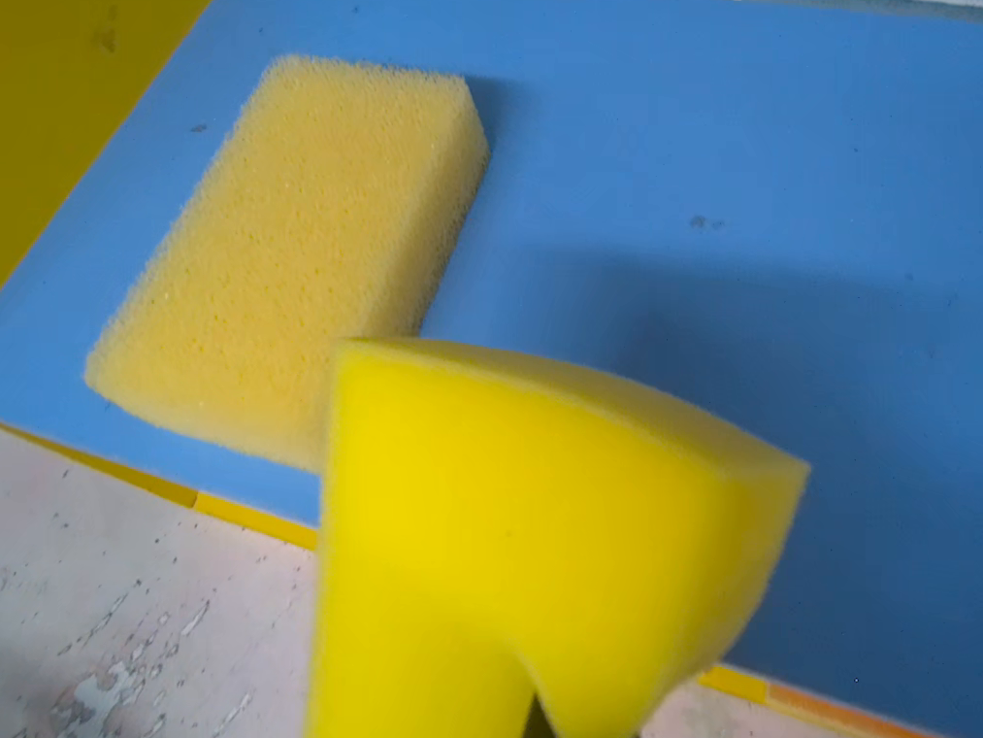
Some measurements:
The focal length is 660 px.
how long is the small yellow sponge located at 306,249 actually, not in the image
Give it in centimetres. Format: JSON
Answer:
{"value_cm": 11.5}
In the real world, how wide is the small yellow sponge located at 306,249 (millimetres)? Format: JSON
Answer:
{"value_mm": 75}
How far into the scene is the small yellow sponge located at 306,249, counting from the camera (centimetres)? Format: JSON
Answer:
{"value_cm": 17.6}
